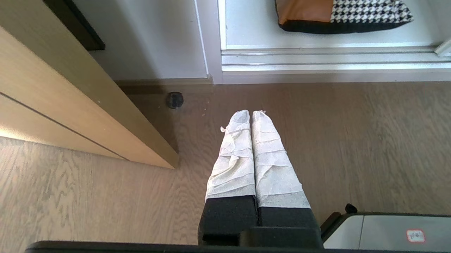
Suppose two copies of the cushion located at (343, 15) slid sideways at the same speed in opposite directions. Which way, right or left, is the one that exits the photo last going? left
To put the wooden cabinet located at (63, 105) at the image centre by turning the camera, should the camera turn right or left? left
Poking the cushion located at (343, 15) so it moves toward the image's vertical centre line: right or left side? right
Which way, left or right, should you tell someone standing behind the camera and facing the same way to turn so the wooden cabinet located at (63, 105) is straight ahead? left
